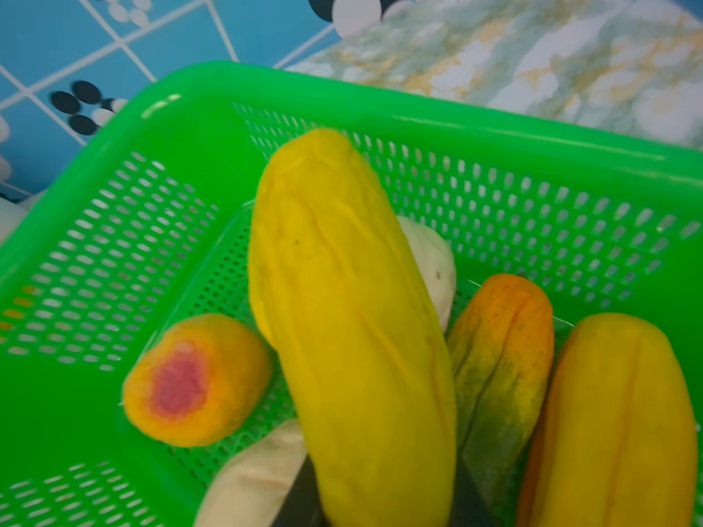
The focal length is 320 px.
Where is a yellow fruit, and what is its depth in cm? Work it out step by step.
Location: (194, 386)
Opposite edges: (157, 344), (241, 423)
Size in pixels = sqrt((241 - 157)**2 + (423 - 344)**2) = 115 px
Actual size ~ 6.0 cm
Distance = focal length * actual size / size in pixels = 320 * 6.0 / 115 = 16.7 cm
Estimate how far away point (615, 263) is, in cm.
15.1
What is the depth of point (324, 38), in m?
0.377
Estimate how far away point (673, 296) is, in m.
0.145
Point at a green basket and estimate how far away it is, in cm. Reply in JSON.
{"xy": [668, 234], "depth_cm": 13.0}
